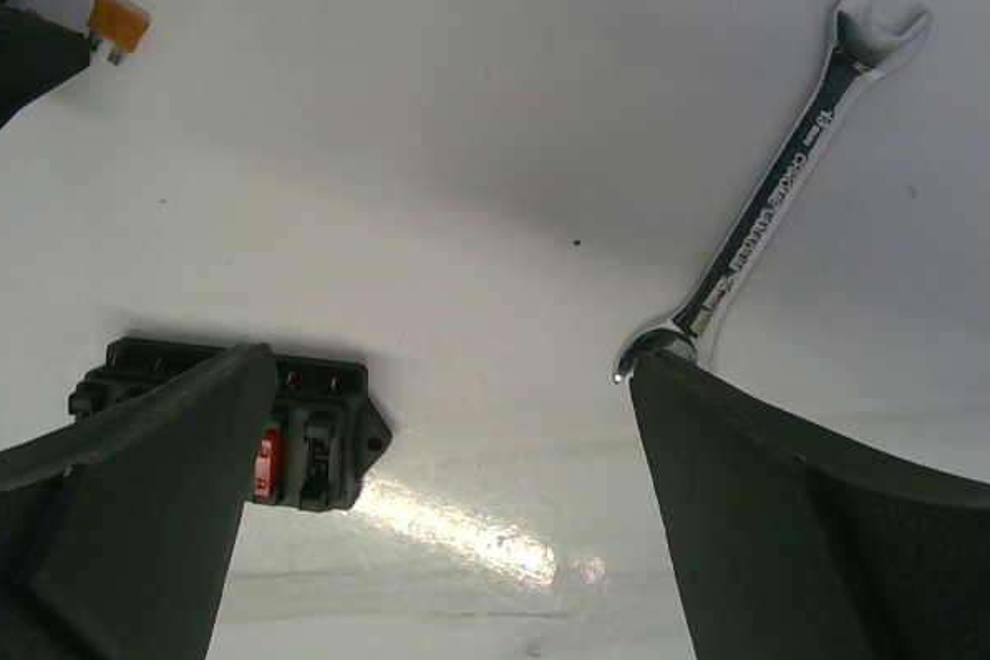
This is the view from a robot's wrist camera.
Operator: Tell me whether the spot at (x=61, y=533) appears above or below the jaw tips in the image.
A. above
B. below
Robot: B.
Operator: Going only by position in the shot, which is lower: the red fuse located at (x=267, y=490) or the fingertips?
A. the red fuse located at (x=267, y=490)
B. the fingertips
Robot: A.
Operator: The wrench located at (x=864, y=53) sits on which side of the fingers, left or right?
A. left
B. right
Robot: B.
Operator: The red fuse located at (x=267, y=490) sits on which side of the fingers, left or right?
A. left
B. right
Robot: A.
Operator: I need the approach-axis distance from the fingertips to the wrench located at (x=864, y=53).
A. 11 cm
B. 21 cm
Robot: A.
